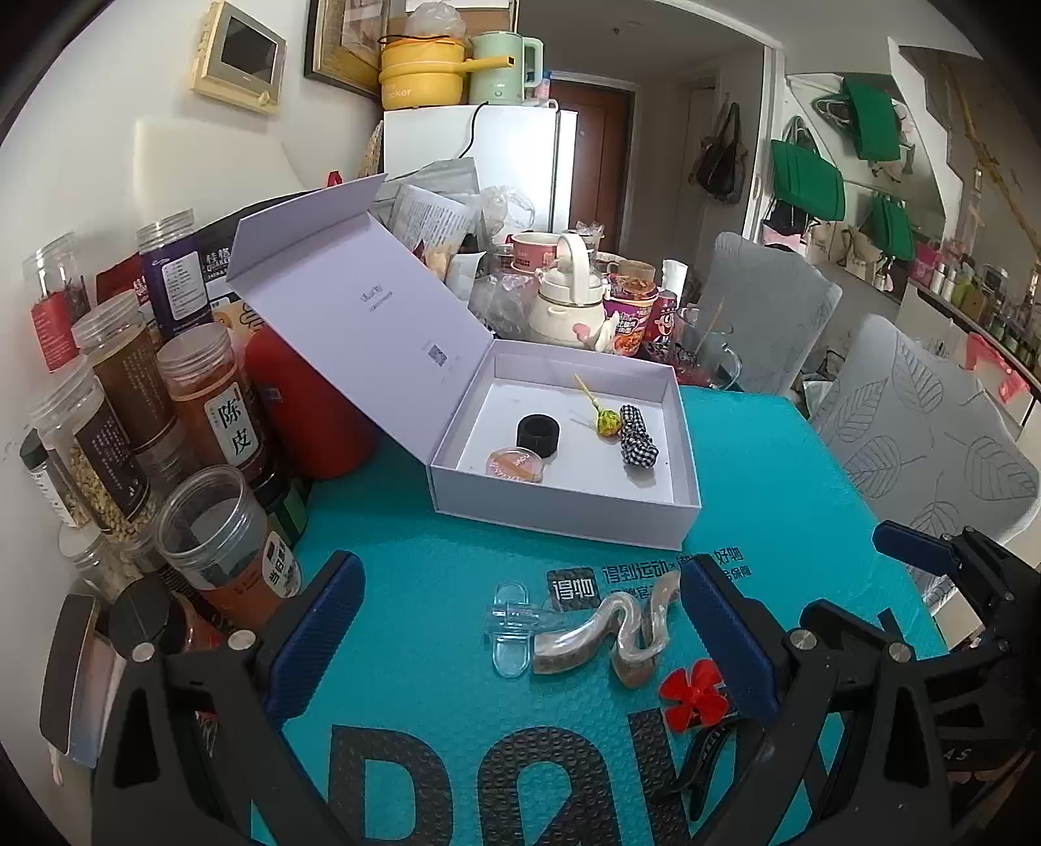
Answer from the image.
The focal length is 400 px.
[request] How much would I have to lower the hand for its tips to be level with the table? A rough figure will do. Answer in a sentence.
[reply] The fingertips are 17 cm off the table.
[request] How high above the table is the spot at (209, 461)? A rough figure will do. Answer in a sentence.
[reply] The spot at (209, 461) is 11 cm above the table.
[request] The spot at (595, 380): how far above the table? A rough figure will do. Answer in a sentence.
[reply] Measured up from the table, the spot at (595, 380) is at 3 cm.
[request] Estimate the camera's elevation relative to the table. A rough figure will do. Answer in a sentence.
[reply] The lens's height over the table is 28 cm.
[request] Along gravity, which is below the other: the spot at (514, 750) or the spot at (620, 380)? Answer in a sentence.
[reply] The one that's lower is the spot at (514, 750).
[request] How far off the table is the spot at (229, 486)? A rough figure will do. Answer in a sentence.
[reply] Relative to the table, the height of the spot at (229, 486) is 10 cm.
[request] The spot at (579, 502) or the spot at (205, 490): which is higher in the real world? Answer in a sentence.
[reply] Of the spot at (579, 502) and the spot at (205, 490), the spot at (205, 490) is higher.
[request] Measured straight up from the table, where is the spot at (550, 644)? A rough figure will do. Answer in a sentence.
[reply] Measured up from the table, the spot at (550, 644) is at 3 cm.
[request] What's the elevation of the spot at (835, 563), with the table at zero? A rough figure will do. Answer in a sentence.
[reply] The spot at (835, 563) is 0 cm above the table.
